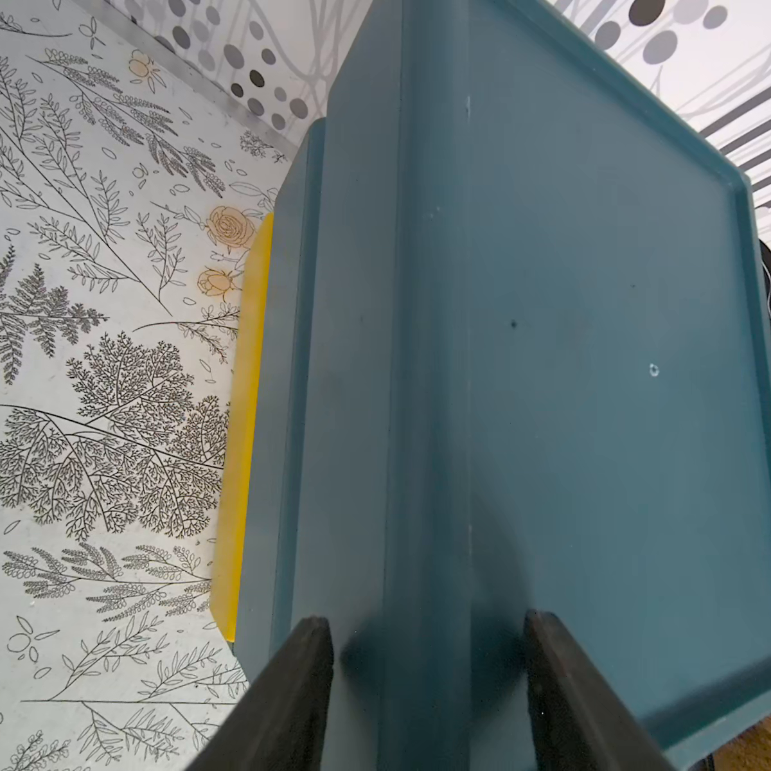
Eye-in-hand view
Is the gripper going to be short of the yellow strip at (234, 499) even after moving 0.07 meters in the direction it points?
Yes

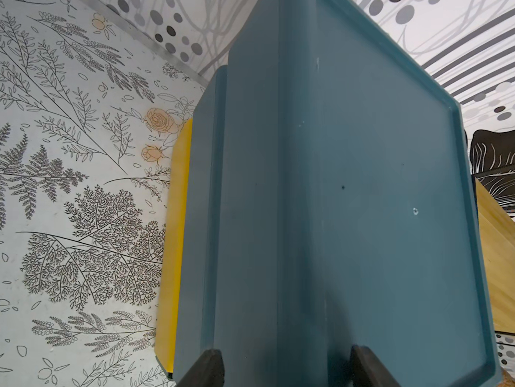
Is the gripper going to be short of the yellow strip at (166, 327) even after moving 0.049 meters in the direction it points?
Yes

